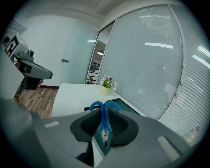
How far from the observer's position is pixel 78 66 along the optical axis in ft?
4.739

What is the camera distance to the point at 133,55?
48.0 cm

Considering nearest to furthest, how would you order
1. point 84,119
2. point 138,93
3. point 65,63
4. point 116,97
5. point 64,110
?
point 84,119 < point 64,110 < point 138,93 < point 116,97 < point 65,63

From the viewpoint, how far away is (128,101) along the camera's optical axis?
509 millimetres

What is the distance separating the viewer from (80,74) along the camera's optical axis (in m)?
1.599

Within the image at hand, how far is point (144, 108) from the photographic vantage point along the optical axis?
366 mm

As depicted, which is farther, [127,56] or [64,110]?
[127,56]

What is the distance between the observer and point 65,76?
1.247 m

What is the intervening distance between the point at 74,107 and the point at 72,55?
5.048 feet

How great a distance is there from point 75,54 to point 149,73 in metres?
1.734

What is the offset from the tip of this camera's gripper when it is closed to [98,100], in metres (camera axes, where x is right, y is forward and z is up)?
(-0.044, 0.288, -0.082)

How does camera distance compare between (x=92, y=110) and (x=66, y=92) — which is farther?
(x=66, y=92)

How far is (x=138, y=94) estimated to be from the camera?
1.395 feet

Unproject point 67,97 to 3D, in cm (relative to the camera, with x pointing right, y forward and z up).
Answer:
(-26.9, 29.6, -9.3)

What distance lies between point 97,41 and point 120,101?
91.48 inches

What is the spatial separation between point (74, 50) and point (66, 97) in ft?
4.942

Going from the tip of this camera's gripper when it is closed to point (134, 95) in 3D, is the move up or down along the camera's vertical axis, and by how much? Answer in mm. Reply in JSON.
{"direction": "down", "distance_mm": 65}

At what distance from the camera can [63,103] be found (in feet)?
0.760

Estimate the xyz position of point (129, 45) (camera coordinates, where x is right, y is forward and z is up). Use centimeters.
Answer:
(31.1, 50.6, 48.7)

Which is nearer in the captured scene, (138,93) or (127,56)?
(138,93)

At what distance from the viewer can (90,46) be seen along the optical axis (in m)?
1.421

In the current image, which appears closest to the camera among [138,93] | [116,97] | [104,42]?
[138,93]

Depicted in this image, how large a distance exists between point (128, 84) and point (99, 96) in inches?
13.58

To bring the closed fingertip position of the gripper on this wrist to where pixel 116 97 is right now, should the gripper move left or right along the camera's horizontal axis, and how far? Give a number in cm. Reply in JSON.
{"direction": "right", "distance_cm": 13.3}

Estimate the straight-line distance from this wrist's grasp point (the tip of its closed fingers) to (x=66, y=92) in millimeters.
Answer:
379

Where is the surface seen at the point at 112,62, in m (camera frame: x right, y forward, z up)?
(0.115, 0.744, 0.343)

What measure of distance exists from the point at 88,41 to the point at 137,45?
1.610m
